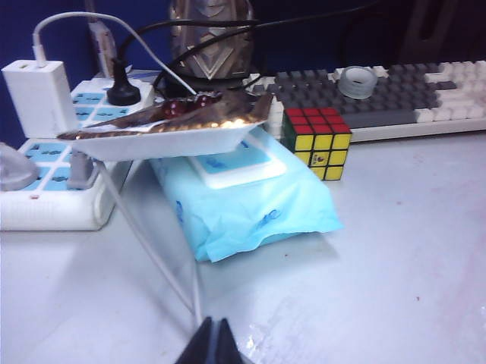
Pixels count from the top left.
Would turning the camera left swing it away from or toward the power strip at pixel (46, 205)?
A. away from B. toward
B
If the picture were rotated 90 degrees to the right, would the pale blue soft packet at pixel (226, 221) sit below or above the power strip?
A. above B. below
B
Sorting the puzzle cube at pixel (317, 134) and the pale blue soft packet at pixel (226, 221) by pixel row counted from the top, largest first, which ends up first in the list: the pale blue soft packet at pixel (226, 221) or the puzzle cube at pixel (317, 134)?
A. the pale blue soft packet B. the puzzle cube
A
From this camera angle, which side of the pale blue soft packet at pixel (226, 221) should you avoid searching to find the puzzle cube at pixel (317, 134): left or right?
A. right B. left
B
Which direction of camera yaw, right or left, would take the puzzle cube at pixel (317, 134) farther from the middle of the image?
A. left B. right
A
